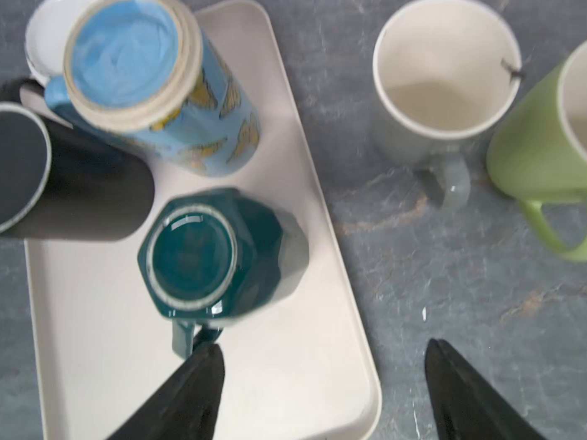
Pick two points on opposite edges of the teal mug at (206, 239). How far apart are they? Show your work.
Real size ≈ 6.6 cm
Edges: (180, 197), (251, 312)
Size in the image = √((251 - 180)² + (312 - 197)²) = 135 px
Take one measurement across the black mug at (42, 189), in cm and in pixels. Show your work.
Real size ≈ 7.4 cm
Edges: (41, 238), (44, 118)
Size in the image = √((44 - 41)² + (238 - 118)²) = 120 px
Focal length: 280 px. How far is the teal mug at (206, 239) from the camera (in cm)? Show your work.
Depth = focal length · real size / size in the image = 280 · 6.6 / 135 = 13.7 cm
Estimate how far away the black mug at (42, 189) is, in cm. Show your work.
Depth = focal length · real size / size in the image = 280 · 7.4 / 120 = 17.3 cm
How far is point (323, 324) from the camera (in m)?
0.231
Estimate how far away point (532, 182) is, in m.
0.181
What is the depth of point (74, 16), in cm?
20.3
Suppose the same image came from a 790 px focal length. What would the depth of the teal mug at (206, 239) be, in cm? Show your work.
Depth = focal length · real size / size in the image = 790 · 6.6 / 135 = 38.6 cm
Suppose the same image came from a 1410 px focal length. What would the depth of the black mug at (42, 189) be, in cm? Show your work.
Depth = focal length · real size / size in the image = 1410 · 7.4 / 120 = 87.0 cm
